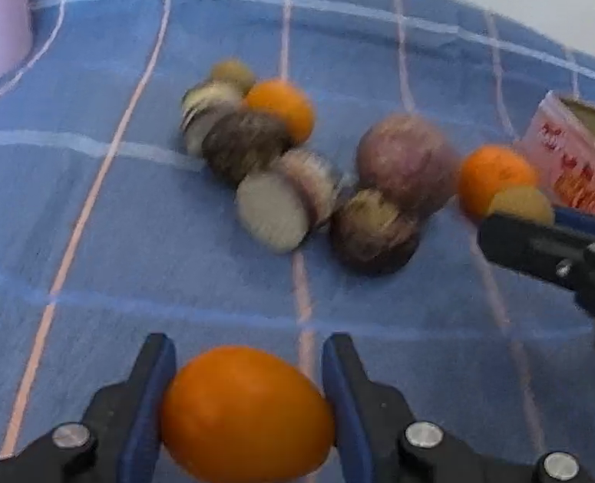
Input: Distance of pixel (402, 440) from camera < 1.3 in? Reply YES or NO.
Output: NO
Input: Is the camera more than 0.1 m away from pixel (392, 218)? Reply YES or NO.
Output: YES
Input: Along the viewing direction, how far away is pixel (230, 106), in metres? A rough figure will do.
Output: 0.21 m
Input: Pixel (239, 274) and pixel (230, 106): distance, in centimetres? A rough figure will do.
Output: 8 cm
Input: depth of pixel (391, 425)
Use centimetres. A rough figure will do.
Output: 8 cm
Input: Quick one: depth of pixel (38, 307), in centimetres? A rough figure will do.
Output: 14 cm
